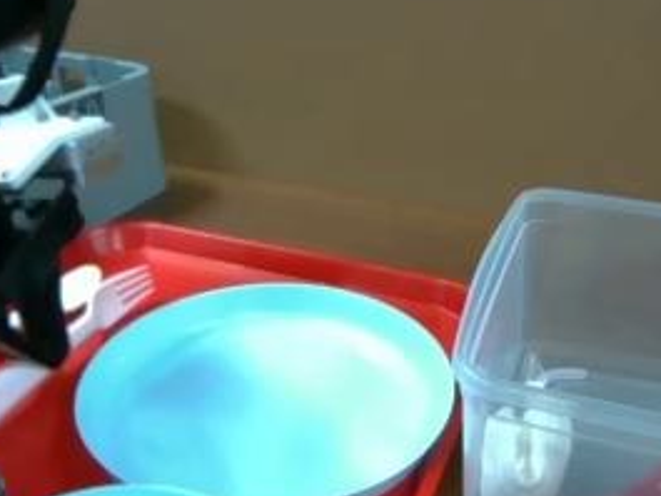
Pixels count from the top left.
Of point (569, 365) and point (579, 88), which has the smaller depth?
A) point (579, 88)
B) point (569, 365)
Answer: B
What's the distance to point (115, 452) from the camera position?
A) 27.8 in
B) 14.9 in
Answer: B
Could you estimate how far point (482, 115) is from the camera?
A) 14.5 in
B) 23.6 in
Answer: B
